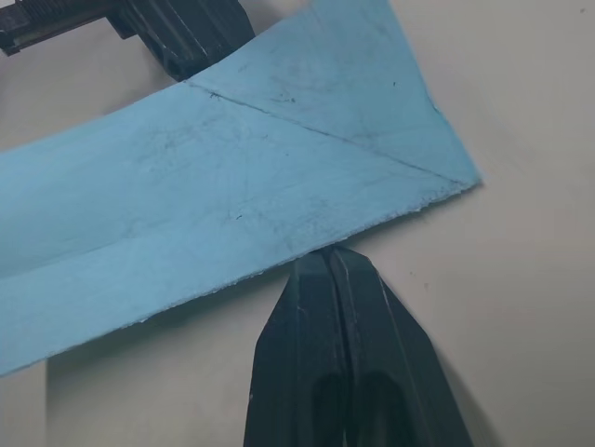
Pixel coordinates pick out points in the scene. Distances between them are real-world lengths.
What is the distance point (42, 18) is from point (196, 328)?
11.8 centimetres

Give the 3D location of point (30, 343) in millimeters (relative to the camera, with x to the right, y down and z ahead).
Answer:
(-66, 30, 88)

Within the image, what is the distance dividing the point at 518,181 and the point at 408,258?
35 mm

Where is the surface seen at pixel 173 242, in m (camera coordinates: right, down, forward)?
(-0.034, 0.006, 0.100)

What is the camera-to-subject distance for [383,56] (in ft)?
0.37

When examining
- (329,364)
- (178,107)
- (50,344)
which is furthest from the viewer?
(178,107)

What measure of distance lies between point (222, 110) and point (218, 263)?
0.171ft

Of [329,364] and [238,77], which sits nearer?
[329,364]

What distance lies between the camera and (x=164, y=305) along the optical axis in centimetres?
8.8

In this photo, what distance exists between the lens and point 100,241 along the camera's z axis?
0.344ft

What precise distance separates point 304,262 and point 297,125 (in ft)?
0.15

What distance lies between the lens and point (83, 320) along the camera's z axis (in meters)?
0.09

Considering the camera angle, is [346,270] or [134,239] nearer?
[346,270]

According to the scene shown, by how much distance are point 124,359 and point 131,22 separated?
0.11 m

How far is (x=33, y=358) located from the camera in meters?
0.09

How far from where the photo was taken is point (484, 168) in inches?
3.84

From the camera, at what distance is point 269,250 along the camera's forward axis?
3.69 inches

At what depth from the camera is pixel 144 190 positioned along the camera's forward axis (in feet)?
0.37

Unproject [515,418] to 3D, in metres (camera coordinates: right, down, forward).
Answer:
(0.044, 0.040, 0.073)

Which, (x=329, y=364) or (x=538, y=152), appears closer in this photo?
(x=329, y=364)

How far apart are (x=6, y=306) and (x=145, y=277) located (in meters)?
0.04

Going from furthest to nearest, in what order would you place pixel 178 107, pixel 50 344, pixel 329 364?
1. pixel 178 107
2. pixel 50 344
3. pixel 329 364

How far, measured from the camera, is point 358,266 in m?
0.08
